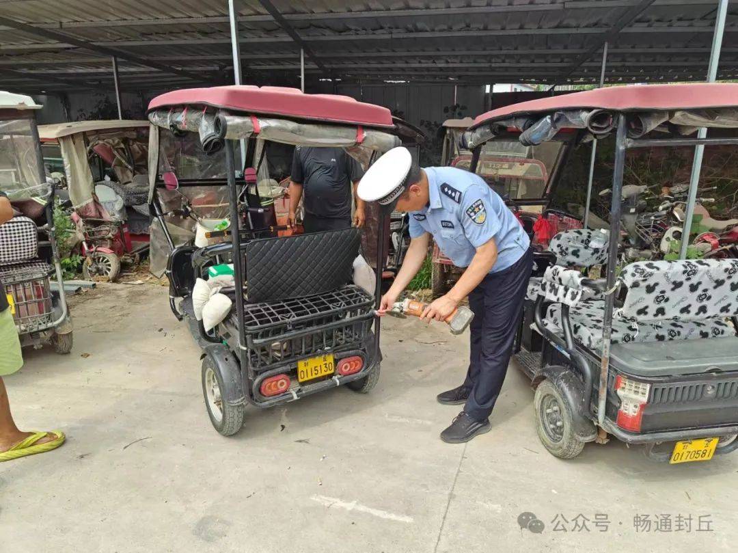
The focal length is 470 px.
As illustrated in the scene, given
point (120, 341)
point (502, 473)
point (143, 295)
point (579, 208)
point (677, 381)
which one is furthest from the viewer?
point (579, 208)

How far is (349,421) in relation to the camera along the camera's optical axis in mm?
3186

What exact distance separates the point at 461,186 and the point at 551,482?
1701 mm

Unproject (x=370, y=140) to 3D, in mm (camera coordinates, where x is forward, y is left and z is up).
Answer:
(2869, -11, 839)

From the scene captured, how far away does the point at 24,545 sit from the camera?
2.13 meters

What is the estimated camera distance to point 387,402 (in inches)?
135

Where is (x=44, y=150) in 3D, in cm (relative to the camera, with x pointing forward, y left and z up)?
(831, 581, 226)

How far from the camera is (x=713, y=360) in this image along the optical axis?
90.3 inches

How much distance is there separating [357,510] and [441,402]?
1.24m

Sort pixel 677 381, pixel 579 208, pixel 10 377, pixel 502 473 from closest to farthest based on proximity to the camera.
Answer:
pixel 677 381, pixel 502 473, pixel 10 377, pixel 579 208

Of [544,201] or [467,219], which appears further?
[544,201]

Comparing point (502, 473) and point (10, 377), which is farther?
point (10, 377)

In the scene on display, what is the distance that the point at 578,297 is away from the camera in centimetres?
248

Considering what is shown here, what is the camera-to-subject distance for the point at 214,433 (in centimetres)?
303

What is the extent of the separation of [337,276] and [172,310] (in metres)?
2.52

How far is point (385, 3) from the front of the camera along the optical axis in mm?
5578

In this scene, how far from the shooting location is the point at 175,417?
3.20m

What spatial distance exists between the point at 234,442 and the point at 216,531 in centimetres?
73

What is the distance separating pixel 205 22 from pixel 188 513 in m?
6.30

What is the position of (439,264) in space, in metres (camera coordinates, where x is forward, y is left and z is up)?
(5.44, -0.83, 0.14)

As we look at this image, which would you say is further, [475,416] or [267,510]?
[475,416]

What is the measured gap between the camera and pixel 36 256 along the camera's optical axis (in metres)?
4.18

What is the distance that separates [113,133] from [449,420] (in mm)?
7178
